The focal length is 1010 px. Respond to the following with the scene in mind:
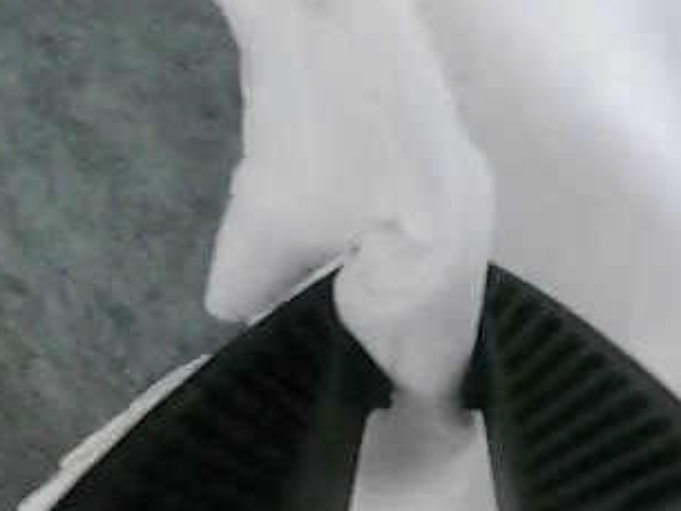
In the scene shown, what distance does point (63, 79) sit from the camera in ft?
0.56

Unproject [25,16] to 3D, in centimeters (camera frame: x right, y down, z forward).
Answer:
(-4.9, -3.8, 16.6)

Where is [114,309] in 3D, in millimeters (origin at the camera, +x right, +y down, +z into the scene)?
(-42, 10, 201)

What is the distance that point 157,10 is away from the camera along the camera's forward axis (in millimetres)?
154

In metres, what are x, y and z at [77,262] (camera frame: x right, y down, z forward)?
(-0.048, 0.001, 0.197)

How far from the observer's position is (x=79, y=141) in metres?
0.18

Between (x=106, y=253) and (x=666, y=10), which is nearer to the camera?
(x=666, y=10)

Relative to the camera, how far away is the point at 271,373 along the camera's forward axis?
0.11 meters

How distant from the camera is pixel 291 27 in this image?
13.9 centimetres

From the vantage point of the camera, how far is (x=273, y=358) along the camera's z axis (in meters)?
0.11

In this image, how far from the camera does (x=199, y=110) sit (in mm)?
163

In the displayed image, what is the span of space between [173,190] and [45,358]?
0.06 m

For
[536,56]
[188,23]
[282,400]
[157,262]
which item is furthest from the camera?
[157,262]

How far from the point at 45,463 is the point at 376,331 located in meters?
0.14

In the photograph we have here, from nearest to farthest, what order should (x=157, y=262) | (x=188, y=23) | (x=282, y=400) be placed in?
(x=282, y=400)
(x=188, y=23)
(x=157, y=262)

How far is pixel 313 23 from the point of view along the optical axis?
13.7cm

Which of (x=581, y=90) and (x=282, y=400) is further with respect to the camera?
(x=581, y=90)

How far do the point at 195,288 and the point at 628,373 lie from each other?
0.330ft

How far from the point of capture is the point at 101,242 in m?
0.19

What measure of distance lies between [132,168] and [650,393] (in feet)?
0.34

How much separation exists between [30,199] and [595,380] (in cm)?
12.0

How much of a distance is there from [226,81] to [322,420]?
0.07 m

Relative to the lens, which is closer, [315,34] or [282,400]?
[282,400]
